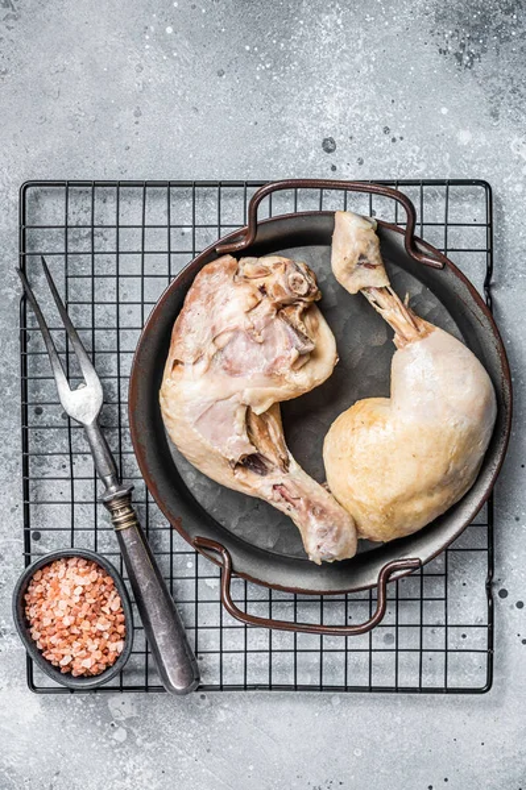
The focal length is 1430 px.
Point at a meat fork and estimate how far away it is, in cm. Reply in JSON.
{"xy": [120, 510], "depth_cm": 91.7}
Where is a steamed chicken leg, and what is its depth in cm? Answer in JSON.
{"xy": [418, 410], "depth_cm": 86.6}
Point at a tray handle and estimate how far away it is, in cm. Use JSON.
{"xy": [332, 186], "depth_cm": 87.5}
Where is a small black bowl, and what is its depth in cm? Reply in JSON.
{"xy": [32, 644], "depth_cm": 93.3}
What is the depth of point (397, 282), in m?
0.914
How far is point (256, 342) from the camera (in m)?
0.865
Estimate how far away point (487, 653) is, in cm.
96.9
